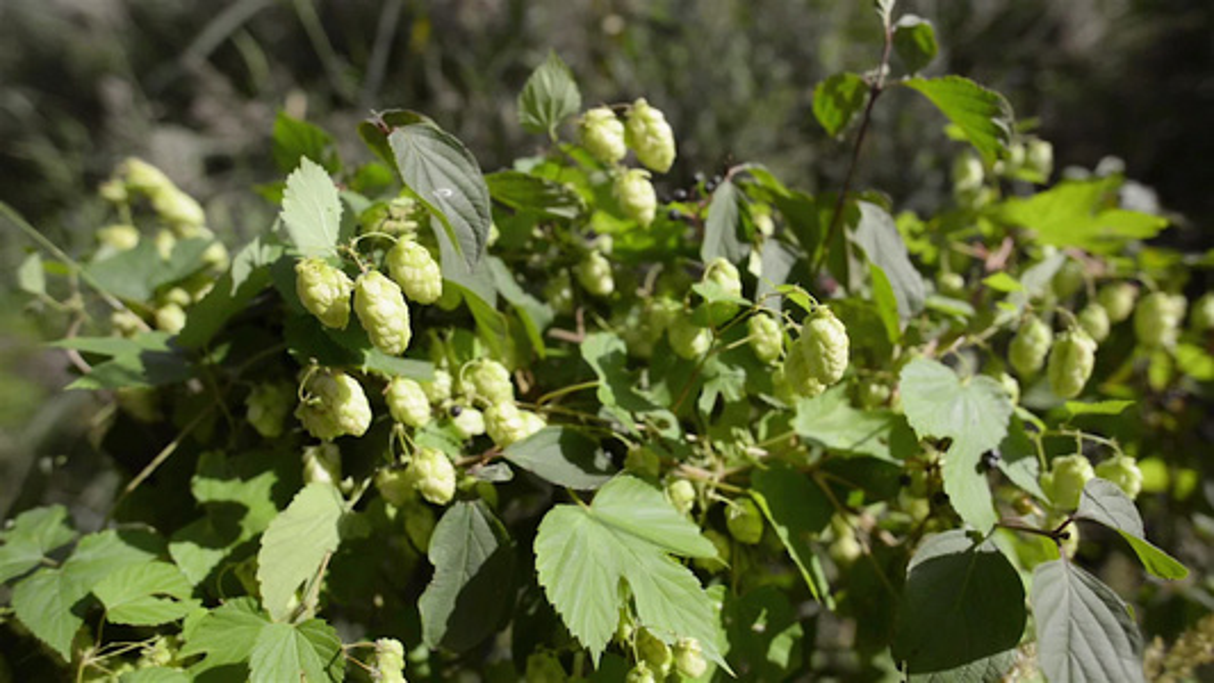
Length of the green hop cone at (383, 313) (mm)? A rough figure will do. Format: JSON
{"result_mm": 32}
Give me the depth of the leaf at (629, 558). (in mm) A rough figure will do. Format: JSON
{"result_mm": 429}
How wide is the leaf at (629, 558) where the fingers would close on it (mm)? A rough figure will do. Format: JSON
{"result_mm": 66}
